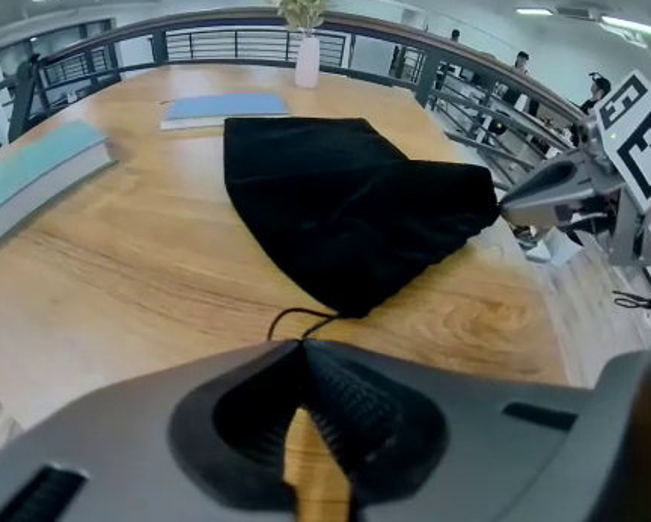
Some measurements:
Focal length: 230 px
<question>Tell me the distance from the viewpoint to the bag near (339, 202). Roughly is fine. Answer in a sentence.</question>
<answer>I'd estimate 20 cm.</answer>
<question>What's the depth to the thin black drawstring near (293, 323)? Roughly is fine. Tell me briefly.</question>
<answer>Roughly 14 cm.</answer>
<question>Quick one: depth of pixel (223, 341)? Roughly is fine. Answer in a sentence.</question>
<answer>I'd estimate 13 cm.</answer>
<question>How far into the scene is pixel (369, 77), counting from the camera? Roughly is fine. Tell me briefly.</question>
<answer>78 cm from the camera.</answer>
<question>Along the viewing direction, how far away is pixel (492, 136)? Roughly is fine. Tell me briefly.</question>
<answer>Roughly 214 cm.</answer>
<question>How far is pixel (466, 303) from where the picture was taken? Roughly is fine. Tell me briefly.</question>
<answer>Close to 17 cm.</answer>
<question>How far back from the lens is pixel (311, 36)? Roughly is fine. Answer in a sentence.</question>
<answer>It's roughly 37 cm from the lens.</answer>
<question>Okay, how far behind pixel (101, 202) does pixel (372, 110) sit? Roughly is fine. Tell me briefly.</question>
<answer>by 27 cm</answer>
